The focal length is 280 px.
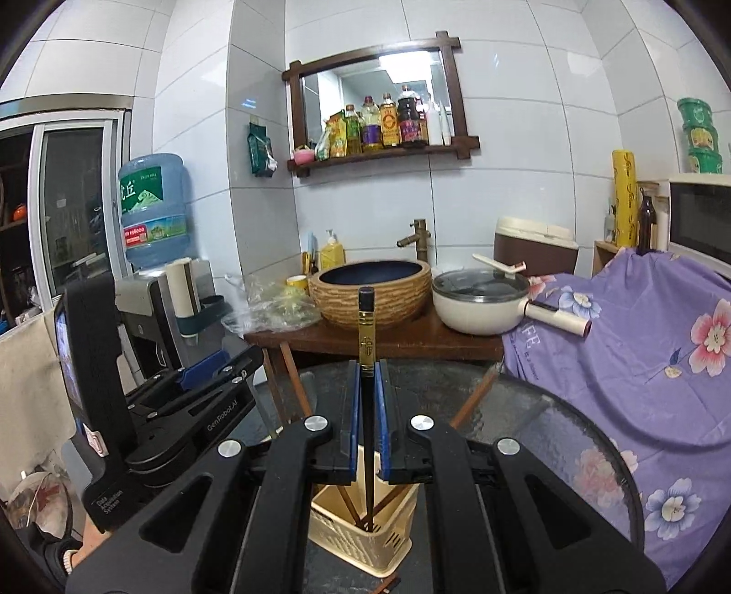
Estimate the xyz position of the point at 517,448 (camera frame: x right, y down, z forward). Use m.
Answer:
(0.043, 0.043, 0.062)

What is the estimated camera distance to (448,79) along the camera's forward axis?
2.659 ft

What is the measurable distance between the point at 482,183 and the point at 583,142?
0.510 metres

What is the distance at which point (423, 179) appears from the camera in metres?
1.005

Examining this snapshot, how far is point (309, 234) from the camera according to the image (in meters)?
1.204

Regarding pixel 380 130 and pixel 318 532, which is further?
pixel 380 130

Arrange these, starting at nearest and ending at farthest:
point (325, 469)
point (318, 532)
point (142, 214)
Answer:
point (325, 469) → point (318, 532) → point (142, 214)

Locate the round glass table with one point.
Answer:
[562, 439]

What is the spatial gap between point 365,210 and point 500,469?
1122 millimetres

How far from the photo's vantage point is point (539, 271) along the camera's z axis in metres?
0.751

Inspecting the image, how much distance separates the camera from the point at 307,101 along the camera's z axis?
102.5 cm

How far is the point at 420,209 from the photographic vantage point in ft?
3.436

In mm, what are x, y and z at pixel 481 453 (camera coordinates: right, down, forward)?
(35, 47, 69)

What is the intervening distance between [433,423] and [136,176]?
1025mm

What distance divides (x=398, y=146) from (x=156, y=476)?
106.1 cm

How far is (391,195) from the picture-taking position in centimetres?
106.0

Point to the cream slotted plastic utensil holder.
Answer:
[366, 543]

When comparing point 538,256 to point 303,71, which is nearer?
point 538,256

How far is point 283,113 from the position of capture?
3.379 ft
